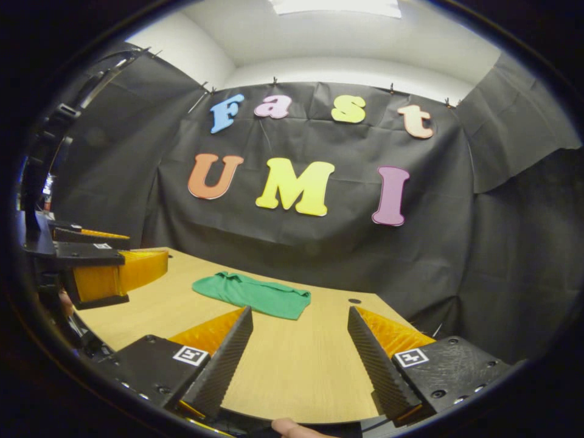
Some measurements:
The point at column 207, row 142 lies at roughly 1.075 metres from the camera.
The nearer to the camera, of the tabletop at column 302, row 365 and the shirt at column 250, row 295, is the tabletop.
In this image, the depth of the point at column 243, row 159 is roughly 1.030 metres.
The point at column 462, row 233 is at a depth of 0.642 metres.
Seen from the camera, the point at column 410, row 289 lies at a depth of 0.716 metres.
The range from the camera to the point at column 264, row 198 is 0.966 metres.
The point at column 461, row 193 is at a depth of 0.680 metres.
